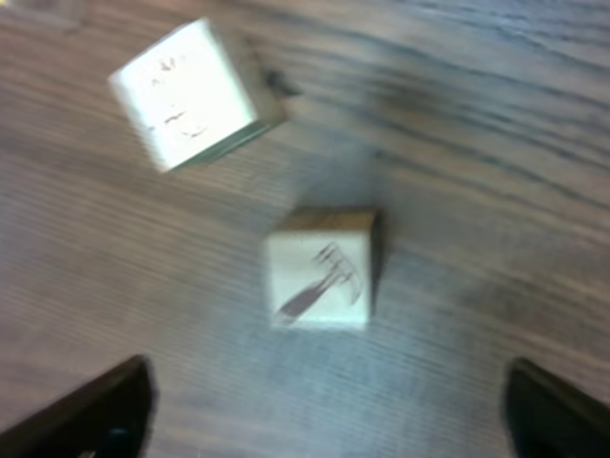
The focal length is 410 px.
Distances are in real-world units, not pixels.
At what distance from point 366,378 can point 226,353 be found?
0.188 feet

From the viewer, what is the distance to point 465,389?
14.9 centimetres

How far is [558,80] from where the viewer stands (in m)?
0.12

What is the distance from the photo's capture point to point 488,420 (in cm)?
15.0

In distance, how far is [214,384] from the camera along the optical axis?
6.93 inches

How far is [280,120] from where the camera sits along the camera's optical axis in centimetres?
13.7

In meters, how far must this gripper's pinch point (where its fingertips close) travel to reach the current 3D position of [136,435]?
0.04

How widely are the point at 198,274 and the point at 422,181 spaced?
3.59 inches

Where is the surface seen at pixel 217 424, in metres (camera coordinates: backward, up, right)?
(-0.181, -0.085, -0.038)

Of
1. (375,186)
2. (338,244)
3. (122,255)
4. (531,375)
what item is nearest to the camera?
(531,375)

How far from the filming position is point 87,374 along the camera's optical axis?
0.19 meters

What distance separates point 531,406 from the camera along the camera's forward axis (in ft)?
0.26

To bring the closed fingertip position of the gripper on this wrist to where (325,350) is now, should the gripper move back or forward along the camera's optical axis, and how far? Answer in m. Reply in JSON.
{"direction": "forward", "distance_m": 0.064}

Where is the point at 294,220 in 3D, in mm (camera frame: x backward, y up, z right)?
(-137, 3, -3)

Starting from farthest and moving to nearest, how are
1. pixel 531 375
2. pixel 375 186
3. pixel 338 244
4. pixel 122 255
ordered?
pixel 122 255 → pixel 375 186 → pixel 338 244 → pixel 531 375

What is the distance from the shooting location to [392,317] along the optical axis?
0.487ft

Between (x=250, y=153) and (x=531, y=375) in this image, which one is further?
(x=250, y=153)

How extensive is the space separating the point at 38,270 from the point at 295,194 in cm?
12.0

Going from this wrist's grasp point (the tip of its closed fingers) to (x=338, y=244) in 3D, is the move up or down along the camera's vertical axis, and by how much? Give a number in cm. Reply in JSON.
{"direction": "up", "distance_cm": 3.0}

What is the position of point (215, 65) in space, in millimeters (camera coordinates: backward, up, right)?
(-109, 43, -23)

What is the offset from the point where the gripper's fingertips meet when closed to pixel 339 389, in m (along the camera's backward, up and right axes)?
(-0.067, -0.029, 0.009)

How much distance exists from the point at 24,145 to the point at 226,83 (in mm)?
106

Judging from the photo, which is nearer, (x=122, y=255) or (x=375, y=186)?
(x=375, y=186)

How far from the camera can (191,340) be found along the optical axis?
0.566ft

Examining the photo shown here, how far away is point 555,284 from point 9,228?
0.701ft

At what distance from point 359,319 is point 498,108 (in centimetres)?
7.6

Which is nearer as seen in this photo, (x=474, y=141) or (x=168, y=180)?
(x=474, y=141)
